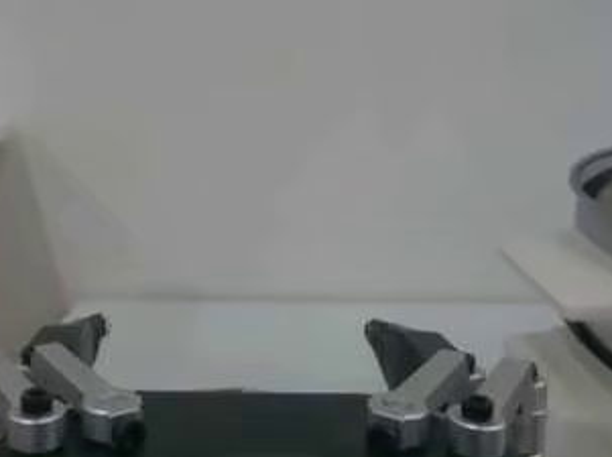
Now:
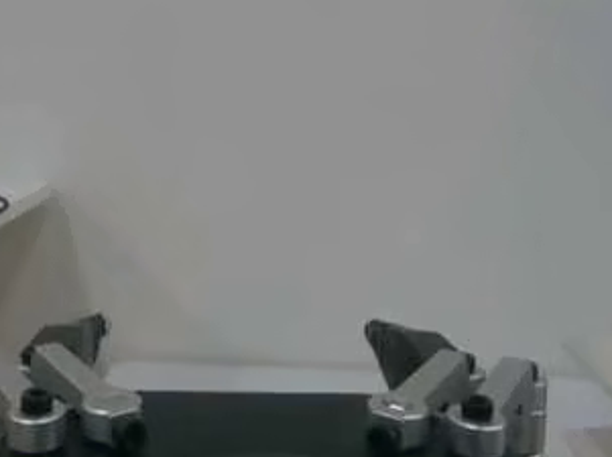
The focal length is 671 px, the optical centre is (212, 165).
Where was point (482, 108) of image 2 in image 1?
[438, 37]
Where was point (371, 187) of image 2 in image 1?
[328, 119]
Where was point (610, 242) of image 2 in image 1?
[562, 169]
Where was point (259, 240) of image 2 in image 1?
[219, 174]
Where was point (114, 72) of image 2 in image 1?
[69, 6]
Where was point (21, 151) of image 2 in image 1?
out of view
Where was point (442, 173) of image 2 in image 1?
[398, 103]
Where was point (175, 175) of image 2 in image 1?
[134, 111]
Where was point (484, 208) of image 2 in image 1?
[440, 137]
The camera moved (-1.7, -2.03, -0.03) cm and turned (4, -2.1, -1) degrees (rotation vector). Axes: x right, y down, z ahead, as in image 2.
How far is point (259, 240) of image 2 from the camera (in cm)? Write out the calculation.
Match in image 1: (219, 174)
Lens distortion: small
With the camera's turn undone = (219, 174) rotated by (-4, 2.1, 1) degrees = (243, 221)
Disparity in y = 221 − 240 = -19 px
Pixels from centre = 221 − 165 = 56 px
Depth = (focal length × move down − pixels from centre × move ahead) ÷ disparity = (671 × (-2.03) − 56 × (-0.03)) ÷ (-19) = (-1362.13 − (-1.68)) ÷ (-19) = -1360.45 ÷ (-19) = 71.6 cm
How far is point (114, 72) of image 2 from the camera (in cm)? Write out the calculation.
Match in image 1: (69, 6)
Lens distortion: small
With the camera's turn undone = (69, 6) rotated by (-4, 2.1, 1) degrees = (99, 53)
Disparity in y = 53 − 72 = -19 px
Pixels from centre = 53 − 165 = -112 px
Depth = (focal length × move down − pixels from centre × move ahead) ÷ disparity = (671 × (-2.03) − (-112) × (-0.03)) ÷ (-19) = (-1362.13 − 3.36) ÷ (-19) = -1365.49 ÷ (-19) = 71.9 cm
